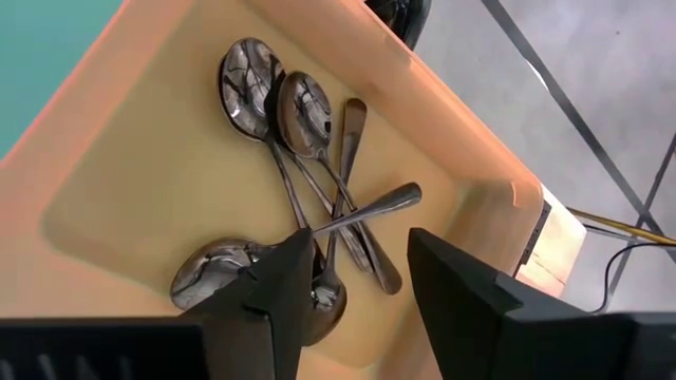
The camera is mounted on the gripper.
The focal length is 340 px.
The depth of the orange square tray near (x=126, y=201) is 184 millimeters.
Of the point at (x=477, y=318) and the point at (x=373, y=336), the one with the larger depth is the point at (x=373, y=336).
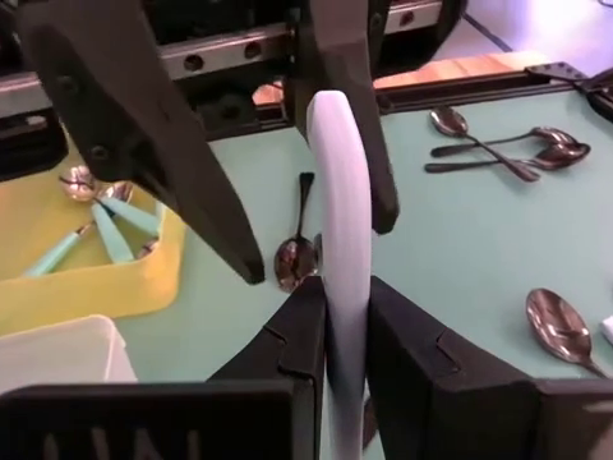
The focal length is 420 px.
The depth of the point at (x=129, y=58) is 100 millimeters.
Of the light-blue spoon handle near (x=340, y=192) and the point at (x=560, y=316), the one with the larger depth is the point at (x=560, y=316).
